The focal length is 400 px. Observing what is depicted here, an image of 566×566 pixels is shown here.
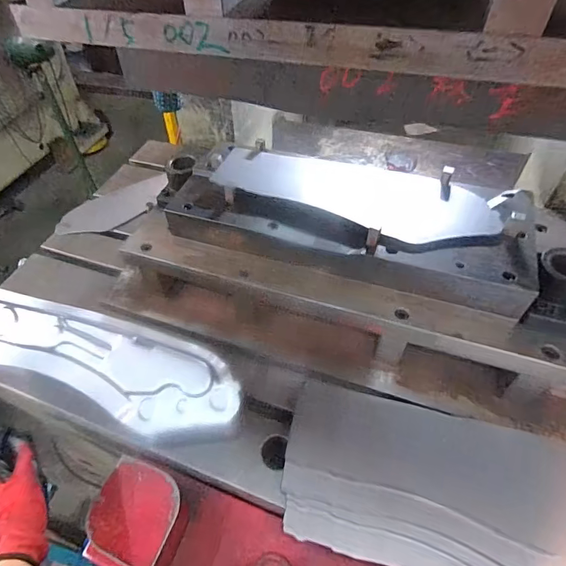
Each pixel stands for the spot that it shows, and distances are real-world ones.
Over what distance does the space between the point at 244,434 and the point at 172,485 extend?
13.5cm

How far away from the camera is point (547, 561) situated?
54.0cm

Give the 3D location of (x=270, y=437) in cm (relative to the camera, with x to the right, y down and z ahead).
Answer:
(-2.1, 24.7, 64.1)

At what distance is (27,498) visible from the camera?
0.466m

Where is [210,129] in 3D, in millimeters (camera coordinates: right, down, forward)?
(-213, -444, 1145)

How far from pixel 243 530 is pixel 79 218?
0.836 m

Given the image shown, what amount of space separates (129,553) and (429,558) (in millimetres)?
403

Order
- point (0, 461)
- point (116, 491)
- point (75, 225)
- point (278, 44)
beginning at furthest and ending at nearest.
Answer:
point (75, 225)
point (116, 491)
point (0, 461)
point (278, 44)

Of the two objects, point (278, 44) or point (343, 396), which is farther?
point (343, 396)

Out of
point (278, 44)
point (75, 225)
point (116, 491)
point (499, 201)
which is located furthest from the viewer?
point (75, 225)

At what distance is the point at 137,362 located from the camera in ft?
1.973

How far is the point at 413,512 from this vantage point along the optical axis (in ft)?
1.954

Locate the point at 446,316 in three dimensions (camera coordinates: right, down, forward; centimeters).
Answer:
(23.3, 4.8, 59.5)

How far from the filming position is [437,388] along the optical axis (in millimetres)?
670

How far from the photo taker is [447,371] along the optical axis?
672mm

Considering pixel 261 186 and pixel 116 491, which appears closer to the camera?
pixel 116 491

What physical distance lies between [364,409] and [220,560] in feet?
1.024

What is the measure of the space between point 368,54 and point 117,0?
0.286 metres

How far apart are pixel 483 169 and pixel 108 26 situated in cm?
148.2

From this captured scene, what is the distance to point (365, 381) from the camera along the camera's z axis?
2.214 ft

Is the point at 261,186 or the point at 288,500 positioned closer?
the point at 288,500

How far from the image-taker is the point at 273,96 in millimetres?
444

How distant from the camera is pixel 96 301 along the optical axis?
877 millimetres
